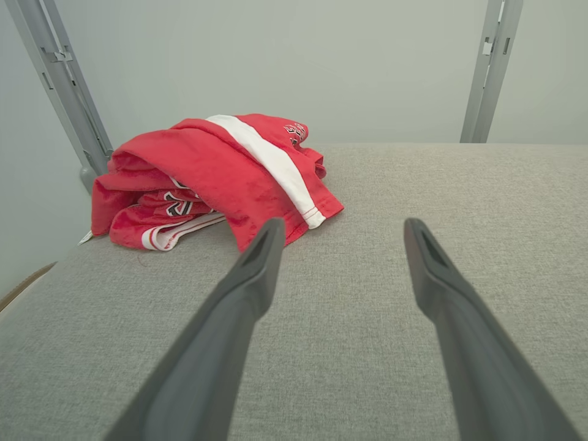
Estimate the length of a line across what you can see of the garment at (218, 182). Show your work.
True span ≈ 22.9 cm
Opposite edges: (93, 187), (320, 179)
Span in pixels = √((320 - 93)² + (187 - 179)²) = 227 px
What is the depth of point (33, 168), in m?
0.577
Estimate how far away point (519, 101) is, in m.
0.745
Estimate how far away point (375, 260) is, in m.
0.262
